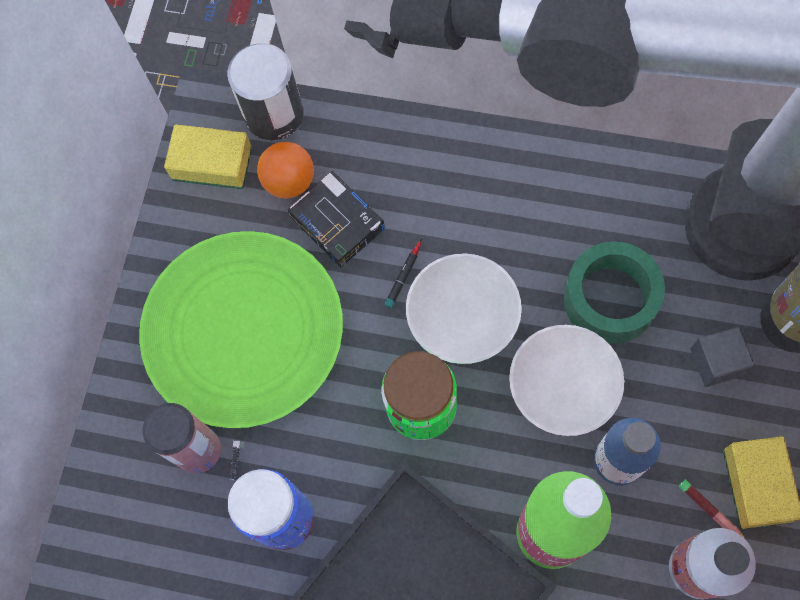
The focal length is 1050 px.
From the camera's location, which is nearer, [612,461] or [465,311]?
[612,461]

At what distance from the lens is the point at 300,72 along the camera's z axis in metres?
1.919

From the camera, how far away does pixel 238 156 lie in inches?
49.15

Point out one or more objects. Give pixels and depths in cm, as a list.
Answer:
- can [181,438]: 104.9 cm
- bolt [235,457]: 116.7 cm

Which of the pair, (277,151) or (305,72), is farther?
(305,72)

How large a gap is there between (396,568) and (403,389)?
0.201 meters

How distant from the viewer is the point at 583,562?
112.2 centimetres

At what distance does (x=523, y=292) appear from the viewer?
121.8 centimetres

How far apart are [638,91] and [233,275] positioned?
845mm

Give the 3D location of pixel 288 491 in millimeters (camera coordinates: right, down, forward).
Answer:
(-107, 184, 1009)

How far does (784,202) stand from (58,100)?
787 millimetres

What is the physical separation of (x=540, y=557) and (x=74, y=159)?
0.698 meters

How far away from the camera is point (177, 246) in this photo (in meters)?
1.259

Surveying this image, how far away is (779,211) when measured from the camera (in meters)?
1.063

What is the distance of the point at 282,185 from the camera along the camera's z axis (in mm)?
1220

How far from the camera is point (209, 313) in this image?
1226mm

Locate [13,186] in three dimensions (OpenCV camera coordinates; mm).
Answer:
(-406, -119, 1102)
